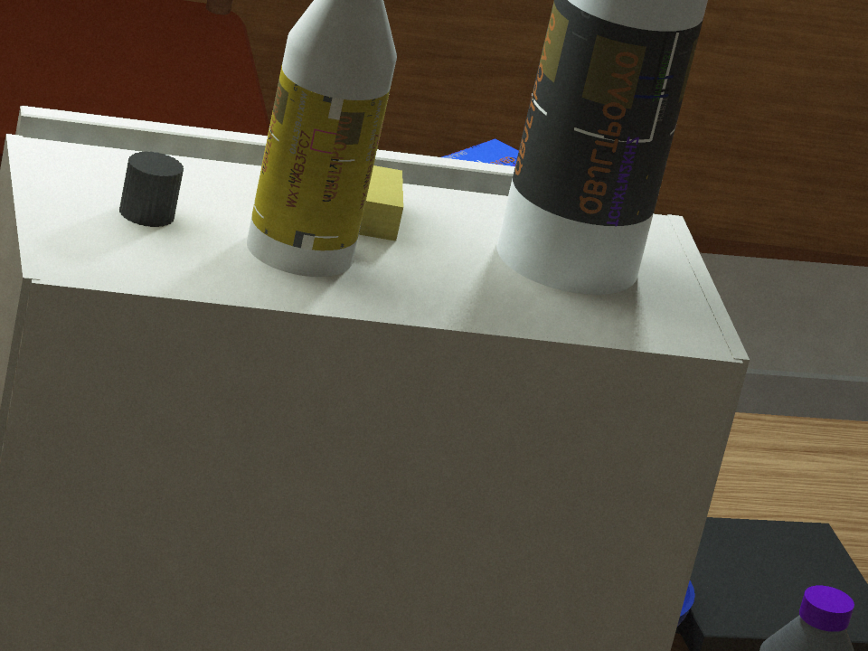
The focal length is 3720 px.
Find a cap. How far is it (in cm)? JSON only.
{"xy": [151, 189], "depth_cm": 188.3}
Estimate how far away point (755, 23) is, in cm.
487.9
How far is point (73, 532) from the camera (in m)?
1.880
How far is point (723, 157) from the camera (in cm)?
496.6
